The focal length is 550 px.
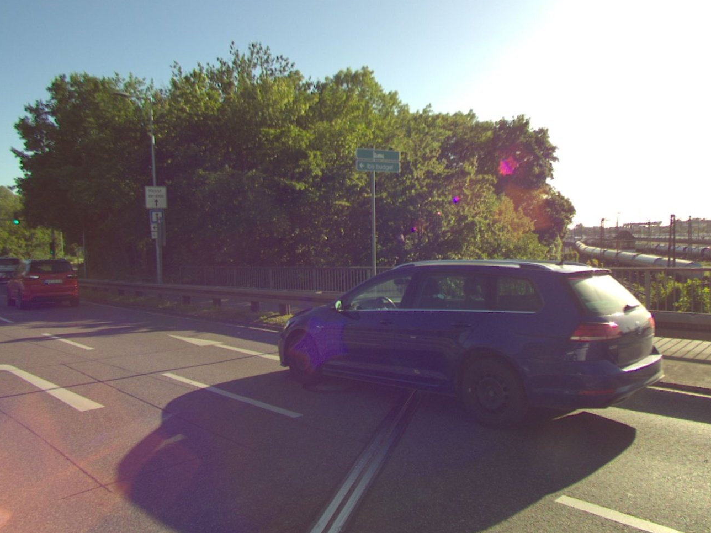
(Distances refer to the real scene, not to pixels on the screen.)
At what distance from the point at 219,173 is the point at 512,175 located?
34.2m

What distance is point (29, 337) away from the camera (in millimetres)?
11551

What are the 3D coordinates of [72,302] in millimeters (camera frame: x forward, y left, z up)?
(17347, 8862, -1095)

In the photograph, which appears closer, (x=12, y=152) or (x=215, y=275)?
(x=215, y=275)

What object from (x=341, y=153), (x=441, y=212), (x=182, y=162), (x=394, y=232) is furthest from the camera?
(x=341, y=153)

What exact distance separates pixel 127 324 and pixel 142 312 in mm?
3603

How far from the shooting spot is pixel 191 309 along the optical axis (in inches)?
638

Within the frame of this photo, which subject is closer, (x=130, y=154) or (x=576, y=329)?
(x=576, y=329)

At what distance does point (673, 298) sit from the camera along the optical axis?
13.0 ft

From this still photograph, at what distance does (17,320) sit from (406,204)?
503 inches

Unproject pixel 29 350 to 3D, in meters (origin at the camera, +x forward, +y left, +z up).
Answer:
(9.81, 5.75, -1.44)

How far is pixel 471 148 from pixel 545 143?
7.93 meters

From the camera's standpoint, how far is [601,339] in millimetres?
4166

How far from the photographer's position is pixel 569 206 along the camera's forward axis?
51.4m

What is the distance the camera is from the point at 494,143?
181ft

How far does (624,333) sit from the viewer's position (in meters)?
4.10

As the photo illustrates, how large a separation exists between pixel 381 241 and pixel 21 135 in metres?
28.6

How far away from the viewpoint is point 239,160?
982 inches

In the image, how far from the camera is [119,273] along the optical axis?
34.6 m

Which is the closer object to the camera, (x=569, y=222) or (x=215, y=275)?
(x=215, y=275)

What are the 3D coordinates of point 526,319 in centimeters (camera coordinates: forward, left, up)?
(468, -146, -44)

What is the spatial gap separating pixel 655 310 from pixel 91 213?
105 ft

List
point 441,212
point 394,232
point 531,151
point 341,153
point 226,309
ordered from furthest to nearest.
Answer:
point 531,151 > point 341,153 > point 441,212 > point 394,232 > point 226,309
